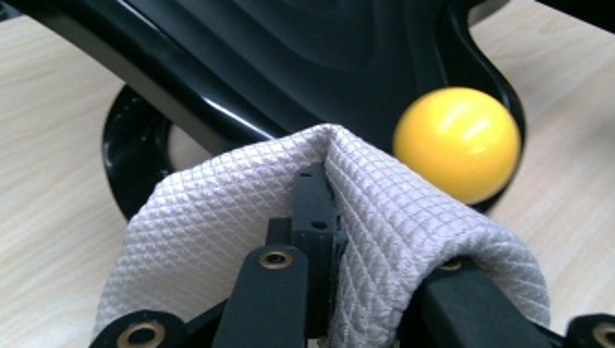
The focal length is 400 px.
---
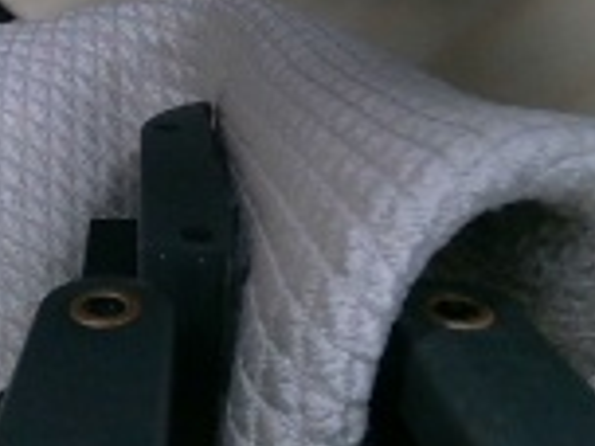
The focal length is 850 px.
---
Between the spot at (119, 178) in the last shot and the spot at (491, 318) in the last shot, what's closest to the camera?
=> the spot at (491, 318) in the last shot
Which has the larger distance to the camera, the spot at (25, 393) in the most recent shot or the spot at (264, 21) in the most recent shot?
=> the spot at (264, 21) in the most recent shot
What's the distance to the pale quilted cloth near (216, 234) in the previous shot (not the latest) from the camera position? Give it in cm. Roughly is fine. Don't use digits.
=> twelve centimetres
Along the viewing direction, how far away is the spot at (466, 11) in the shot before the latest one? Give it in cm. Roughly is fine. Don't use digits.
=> twenty-one centimetres
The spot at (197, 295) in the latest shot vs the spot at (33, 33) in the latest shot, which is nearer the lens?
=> the spot at (197, 295) in the latest shot
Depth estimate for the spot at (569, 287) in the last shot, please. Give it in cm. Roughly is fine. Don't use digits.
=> nine centimetres
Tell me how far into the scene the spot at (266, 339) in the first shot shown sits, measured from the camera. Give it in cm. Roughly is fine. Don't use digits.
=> five centimetres
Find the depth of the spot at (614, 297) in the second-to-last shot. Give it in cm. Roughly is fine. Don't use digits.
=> twenty-three centimetres
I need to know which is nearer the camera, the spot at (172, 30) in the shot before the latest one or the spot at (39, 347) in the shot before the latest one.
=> the spot at (172, 30) in the shot before the latest one
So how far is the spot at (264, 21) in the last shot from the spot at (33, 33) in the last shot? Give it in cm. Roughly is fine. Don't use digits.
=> four centimetres
